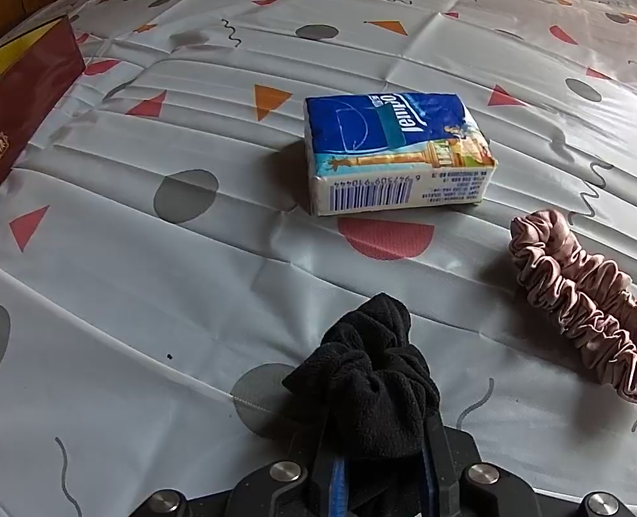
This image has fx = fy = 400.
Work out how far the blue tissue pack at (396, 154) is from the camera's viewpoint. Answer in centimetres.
14 centimetres.

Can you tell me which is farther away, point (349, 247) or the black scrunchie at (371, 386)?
Looks like point (349, 247).

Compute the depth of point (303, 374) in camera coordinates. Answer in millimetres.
Roughly 103 millimetres.

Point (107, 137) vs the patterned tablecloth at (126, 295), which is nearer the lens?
The nearer one is the patterned tablecloth at (126, 295).

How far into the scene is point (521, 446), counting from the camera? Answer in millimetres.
Around 105 millimetres.

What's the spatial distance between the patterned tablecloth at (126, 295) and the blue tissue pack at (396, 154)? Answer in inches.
approx 5 inches

